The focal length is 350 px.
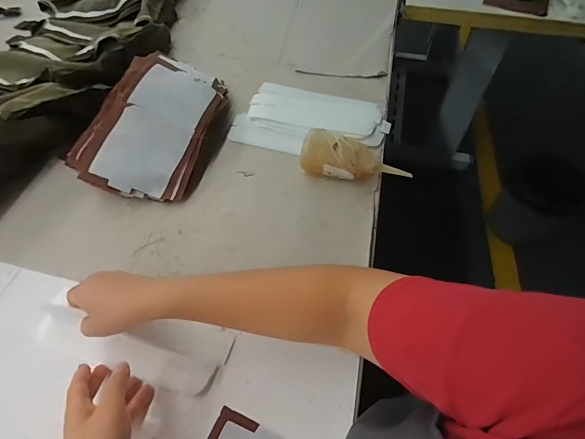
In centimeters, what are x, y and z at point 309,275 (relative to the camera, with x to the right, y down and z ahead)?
(1.7, 5.3, 32.9)

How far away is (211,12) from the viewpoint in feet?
2.86

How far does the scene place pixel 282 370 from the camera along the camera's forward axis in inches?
15.11

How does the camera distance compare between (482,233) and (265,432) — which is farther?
(482,233)

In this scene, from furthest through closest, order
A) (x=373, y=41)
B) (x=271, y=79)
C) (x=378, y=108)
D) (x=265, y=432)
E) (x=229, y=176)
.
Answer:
(x=373, y=41)
(x=271, y=79)
(x=378, y=108)
(x=229, y=176)
(x=265, y=432)

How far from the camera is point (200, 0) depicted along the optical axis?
939mm

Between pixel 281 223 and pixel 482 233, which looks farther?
pixel 482 233

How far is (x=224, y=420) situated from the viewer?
361 millimetres

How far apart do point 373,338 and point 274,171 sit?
34.9cm

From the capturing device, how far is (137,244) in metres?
0.49

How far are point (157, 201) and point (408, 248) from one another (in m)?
0.81

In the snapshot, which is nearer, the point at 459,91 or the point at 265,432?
the point at 265,432

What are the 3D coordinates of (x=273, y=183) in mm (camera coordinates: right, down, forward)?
(-29, -56, 546)

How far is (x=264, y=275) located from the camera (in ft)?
1.10

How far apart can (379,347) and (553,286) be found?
173.2 cm

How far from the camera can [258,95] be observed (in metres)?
0.68

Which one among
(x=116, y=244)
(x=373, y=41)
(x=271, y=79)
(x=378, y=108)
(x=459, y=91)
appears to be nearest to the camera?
(x=116, y=244)

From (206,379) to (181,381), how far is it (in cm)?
2.7

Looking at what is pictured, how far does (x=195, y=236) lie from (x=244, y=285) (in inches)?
7.54

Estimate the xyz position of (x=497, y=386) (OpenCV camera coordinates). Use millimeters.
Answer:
(106, 86, 176)

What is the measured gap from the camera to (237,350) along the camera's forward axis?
397 mm

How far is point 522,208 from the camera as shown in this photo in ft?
4.37

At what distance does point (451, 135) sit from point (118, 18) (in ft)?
4.24
